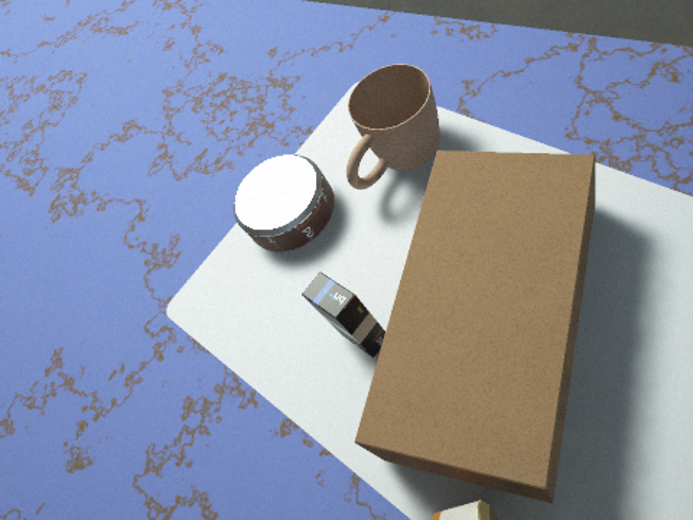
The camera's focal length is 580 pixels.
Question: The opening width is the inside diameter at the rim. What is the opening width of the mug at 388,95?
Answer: About 0.068 m.

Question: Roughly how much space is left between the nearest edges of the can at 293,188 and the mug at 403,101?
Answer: About 0.026 m.

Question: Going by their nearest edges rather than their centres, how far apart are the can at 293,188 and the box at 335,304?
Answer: About 0.086 m.

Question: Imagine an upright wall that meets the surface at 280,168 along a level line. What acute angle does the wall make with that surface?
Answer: About 90°.

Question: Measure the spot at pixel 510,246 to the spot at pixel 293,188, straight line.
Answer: About 0.204 m.

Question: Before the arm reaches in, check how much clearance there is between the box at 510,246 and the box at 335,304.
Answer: About 0.021 m.

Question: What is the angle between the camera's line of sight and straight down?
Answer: About 36°.

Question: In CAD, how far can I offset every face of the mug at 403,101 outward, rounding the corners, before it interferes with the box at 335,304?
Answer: About 0.100 m.

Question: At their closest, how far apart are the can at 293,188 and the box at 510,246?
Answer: About 0.103 m.

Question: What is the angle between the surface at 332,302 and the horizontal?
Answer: About 1°.

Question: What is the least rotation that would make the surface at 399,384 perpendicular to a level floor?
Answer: About 90°.

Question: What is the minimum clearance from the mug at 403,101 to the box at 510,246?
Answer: About 0.039 m.

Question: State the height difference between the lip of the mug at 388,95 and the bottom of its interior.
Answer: About 0.060 m.

